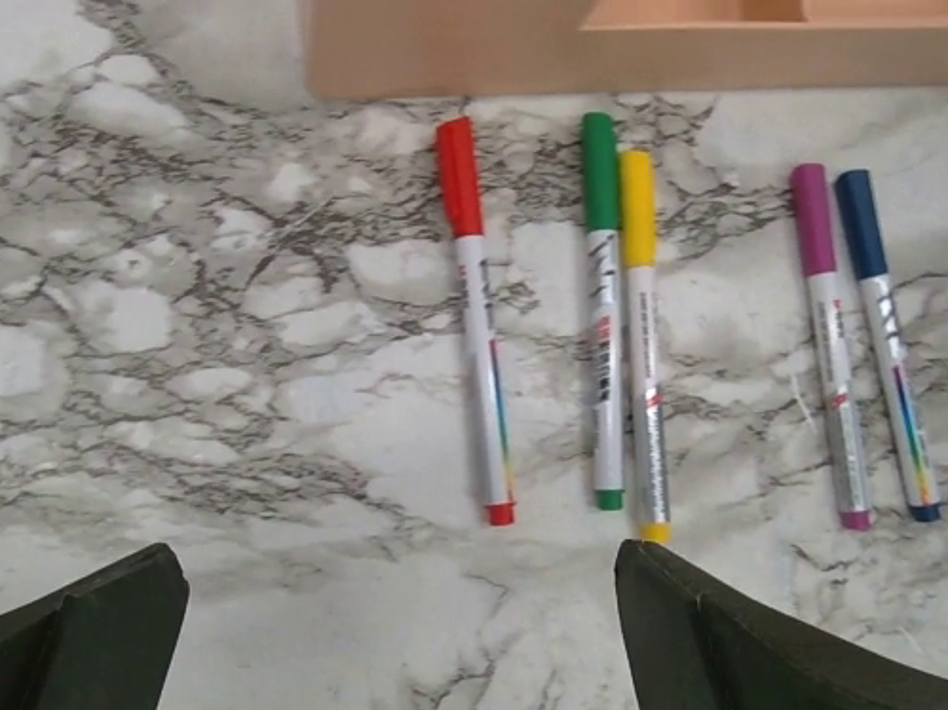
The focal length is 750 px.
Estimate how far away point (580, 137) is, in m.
0.271
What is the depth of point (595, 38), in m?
0.236
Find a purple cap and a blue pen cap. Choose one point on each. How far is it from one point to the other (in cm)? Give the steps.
Purple cap: at (810, 185), depth ≈ 28.3 cm
Blue pen cap: at (855, 198), depth ≈ 28.0 cm
Offset in the image plane ≈ 1.7 cm
Depth offset = 28.3 - 28.0 = 0.3 cm
Distance = √(offset in the image plane² + depth offset²) = √(1.7² + 0.3²) = 1.7 cm
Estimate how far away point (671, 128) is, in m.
0.278
